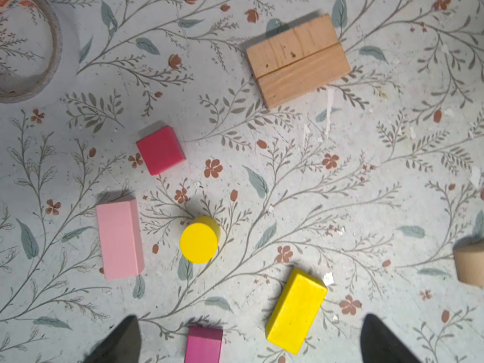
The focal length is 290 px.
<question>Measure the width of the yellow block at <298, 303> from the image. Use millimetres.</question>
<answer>Around 33 mm across.</answer>
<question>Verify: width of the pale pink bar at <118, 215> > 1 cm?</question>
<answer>Yes</answer>
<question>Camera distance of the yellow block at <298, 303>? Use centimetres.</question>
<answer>24.3 cm or so.</answer>
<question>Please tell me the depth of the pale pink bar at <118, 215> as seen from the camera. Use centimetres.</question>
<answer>About 24.0 cm from the camera.</answer>
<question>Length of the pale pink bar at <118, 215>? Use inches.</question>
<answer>Approximately 2.3 in.</answer>
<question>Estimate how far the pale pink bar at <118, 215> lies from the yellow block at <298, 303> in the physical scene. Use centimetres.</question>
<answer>Straight line: 16.7 cm.</answer>
